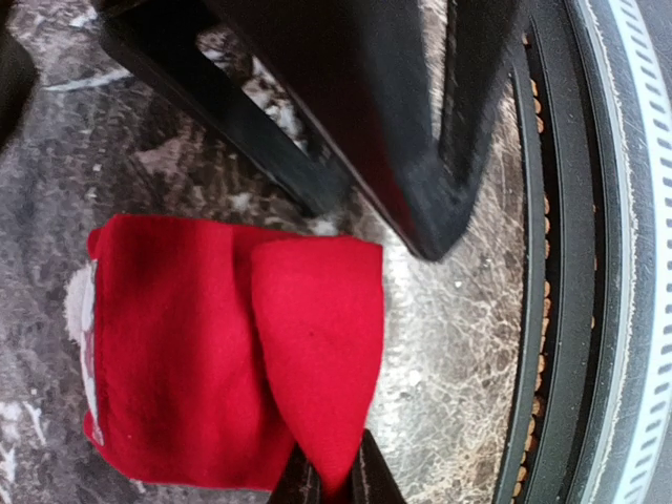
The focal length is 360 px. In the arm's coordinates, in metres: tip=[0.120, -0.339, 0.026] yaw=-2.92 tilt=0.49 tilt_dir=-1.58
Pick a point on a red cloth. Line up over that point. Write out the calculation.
Red cloth: pixel (238, 333)
Going straight down, the gripper lands at: (335, 441)
Offset right in the image ≈ -0.025 m
Offset up in the image ≈ 0.030 m
Image right, in the arm's axes = (cos(yaw), sin(yaw)) = (cos(-2.92), sin(-2.92)) = (-0.976, -0.220)
Image up, in the arm's axes = (-sin(yaw), cos(yaw)) = (0.220, -0.976)
Move = offset right · image right + offset up · image up = -0.025 · (-0.976, -0.220) + 0.030 · (0.220, -0.976) = (0.031, -0.024) m
New position = tip + move = (0.120, -0.339) + (0.031, -0.024) = (0.151, -0.363) m
Length of the move = √(0.031² + (-0.024)²) = 0.039 m
Lined up before moving (within 0.02 m)? 0.039 ≥ 0.02, so no
